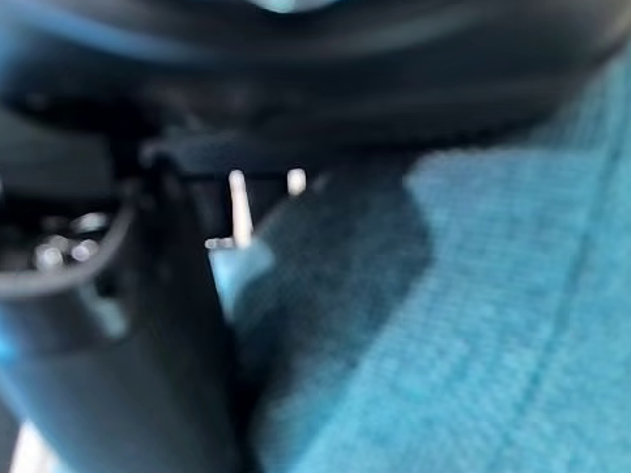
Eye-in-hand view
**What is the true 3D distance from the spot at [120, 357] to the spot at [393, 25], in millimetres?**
60 mm

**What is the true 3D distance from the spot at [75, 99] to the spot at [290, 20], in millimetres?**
32 mm

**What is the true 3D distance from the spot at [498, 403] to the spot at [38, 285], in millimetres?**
79 mm

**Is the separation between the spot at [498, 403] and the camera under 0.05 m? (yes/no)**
No

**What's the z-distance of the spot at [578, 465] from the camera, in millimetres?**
74 mm

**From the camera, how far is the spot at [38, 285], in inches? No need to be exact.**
2 in

